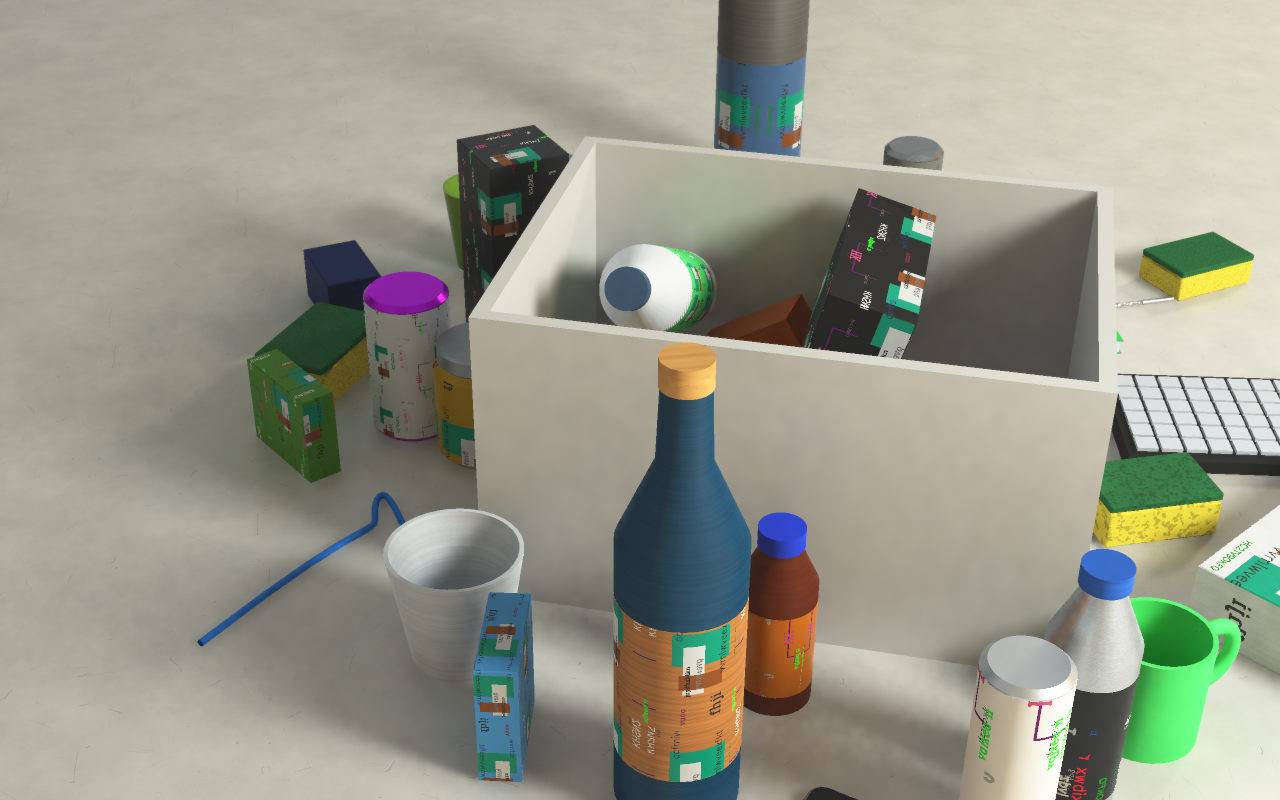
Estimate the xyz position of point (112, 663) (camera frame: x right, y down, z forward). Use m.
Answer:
(-0.348, 0.174, 1.131)

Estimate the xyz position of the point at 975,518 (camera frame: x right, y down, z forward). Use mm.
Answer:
(211, 74, 1076)

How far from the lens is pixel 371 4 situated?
7.428 feet

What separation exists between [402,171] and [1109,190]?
81.7cm

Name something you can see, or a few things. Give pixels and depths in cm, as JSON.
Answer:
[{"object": "box", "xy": [504, 687], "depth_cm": 100.1}, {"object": "block", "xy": [339, 274], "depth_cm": 150.4}]

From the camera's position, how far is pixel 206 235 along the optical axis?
1.674m

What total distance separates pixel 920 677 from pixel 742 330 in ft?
1.044

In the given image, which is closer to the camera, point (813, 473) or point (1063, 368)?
point (813, 473)

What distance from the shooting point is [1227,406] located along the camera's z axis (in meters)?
1.386

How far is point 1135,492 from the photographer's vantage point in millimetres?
1245

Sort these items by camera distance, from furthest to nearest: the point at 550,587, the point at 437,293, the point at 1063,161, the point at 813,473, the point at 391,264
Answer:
the point at 1063,161 > the point at 391,264 > the point at 437,293 > the point at 550,587 > the point at 813,473

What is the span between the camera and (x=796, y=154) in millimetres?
1720

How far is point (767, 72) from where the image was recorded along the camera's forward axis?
1652 millimetres

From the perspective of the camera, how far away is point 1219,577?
3.732 feet

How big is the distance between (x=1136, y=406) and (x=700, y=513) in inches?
23.92

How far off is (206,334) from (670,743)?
715mm

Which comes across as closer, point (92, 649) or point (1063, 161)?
point (92, 649)

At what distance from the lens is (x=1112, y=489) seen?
1248mm
